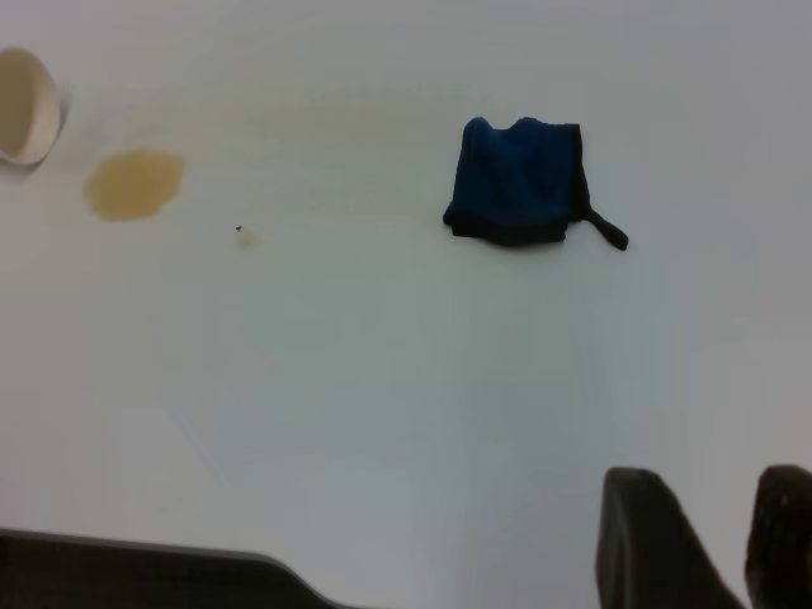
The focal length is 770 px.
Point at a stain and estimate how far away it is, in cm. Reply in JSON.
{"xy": [133, 183], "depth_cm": 62.7}
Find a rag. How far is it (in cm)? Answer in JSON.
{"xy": [518, 182], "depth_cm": 59.7}
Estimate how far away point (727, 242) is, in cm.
57.9
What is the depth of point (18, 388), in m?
0.527
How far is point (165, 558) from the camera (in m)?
0.459
